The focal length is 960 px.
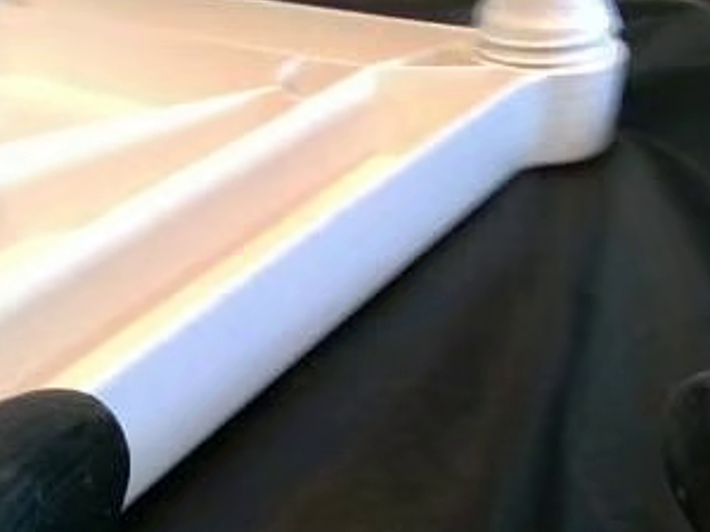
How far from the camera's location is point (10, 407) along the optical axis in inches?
3.53

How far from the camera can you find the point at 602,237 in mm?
271

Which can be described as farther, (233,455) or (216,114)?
(216,114)

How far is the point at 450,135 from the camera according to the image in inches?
9.59

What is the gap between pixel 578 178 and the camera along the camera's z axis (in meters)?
0.307

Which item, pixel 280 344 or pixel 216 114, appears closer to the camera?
pixel 280 344

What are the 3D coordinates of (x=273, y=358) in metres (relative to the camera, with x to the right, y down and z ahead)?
(-0.017, 0.019, 0.200)

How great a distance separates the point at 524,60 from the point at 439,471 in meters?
0.142

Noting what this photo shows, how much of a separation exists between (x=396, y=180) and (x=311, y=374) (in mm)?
49

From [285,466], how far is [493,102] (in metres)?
0.123

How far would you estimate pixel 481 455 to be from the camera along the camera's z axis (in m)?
0.187

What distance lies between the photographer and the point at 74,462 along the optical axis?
3.37 inches

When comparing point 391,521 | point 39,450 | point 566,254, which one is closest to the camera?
point 39,450

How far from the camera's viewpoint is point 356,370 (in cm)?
21.6

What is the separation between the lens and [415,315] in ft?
0.781

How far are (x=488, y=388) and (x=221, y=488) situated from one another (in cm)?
6.3

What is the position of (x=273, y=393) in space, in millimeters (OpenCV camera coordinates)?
(-18, 28, 209)

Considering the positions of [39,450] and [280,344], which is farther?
[280,344]

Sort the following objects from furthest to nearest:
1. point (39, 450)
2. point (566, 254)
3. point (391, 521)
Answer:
point (566, 254), point (391, 521), point (39, 450)

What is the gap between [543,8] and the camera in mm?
279

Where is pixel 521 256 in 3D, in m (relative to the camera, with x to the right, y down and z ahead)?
(0.046, -0.002, 0.266)

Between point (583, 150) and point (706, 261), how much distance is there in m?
0.058

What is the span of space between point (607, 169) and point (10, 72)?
24.7 centimetres
